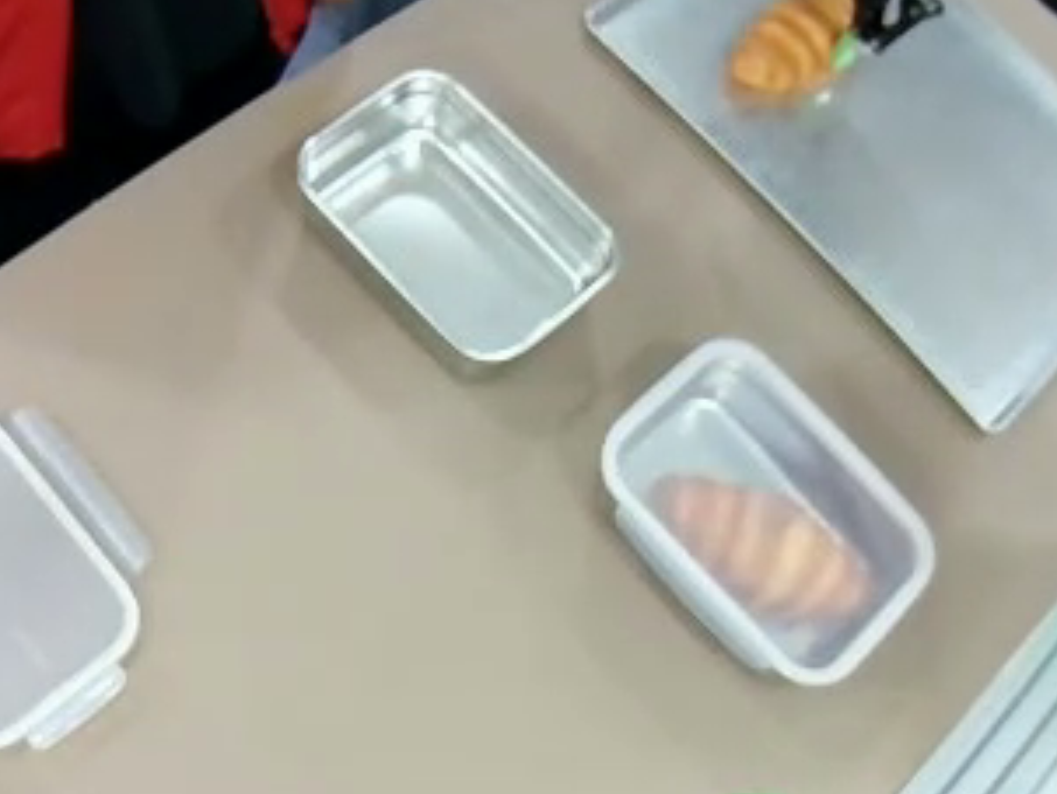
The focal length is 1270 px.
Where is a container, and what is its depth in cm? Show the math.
Location: (442, 208)
Edges: (354, 109), (557, 326)
Size in the image = sqrt((557 - 354)^2 + (326 - 109)^2) = 297 px
Physical size ≈ 18.6 cm
Depth = focal length * physical size / size in the image = 1270 * 18.6 / 297 = 79.5 cm
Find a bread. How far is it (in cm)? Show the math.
Location: (754, 540)
Edges: (682, 476), (846, 617)
Size in the image = sqrt((846 - 682)^2 + (617 - 476)^2) = 216 px
Physical size ≈ 13.0 cm
Depth = focal length * physical size / size in the image = 1270 * 13.0 / 216 = 76.4 cm
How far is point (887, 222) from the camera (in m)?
0.827
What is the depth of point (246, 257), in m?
0.778
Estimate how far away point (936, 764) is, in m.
0.852
